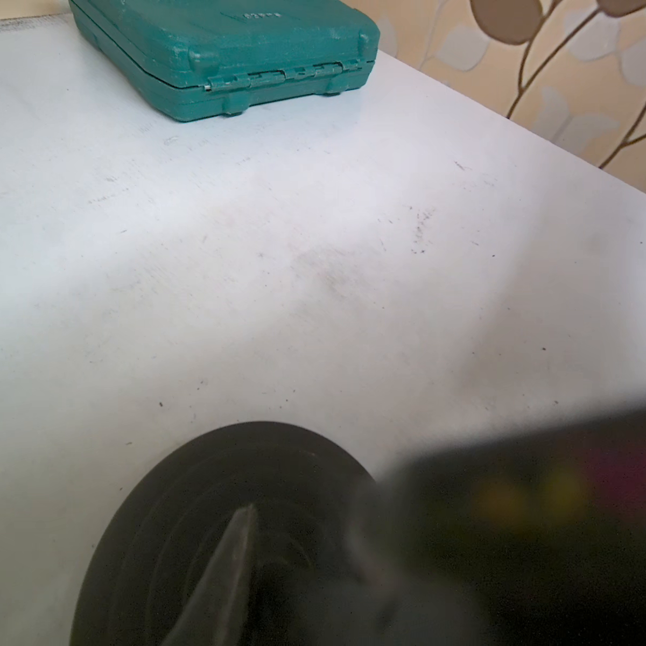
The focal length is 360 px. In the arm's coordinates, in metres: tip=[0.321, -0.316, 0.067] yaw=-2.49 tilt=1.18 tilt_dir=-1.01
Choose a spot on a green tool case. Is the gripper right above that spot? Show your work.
Green tool case: at (212, 57)
Going straight down, the gripper lands at: (276, 562)
Error right in the image ~ -0.069 m
Error up in the image ~ 0.285 m
Image right, in the arm's axes = (cos(yaw), sin(yaw)) = (cos(-2.49), sin(-2.49)) = (-0.795, -0.606)
Image up, in the arm's axes = (-sin(yaw), cos(yaw)) = (0.606, -0.795)
Move = error right * image right + error up * image up = -0.069 * (-0.795, -0.606) + 0.285 * (0.606, -0.795) = (0.228, -0.185) m
Goal = tip + move = (0.321, -0.316) + (0.228, -0.185) = (0.549, -0.501) m
Length of the move = sqrt(0.228**2 + (-0.185)**2) = 0.294 m
Lined up (within 0.02 m)? 0.294 >= 0.02, so no
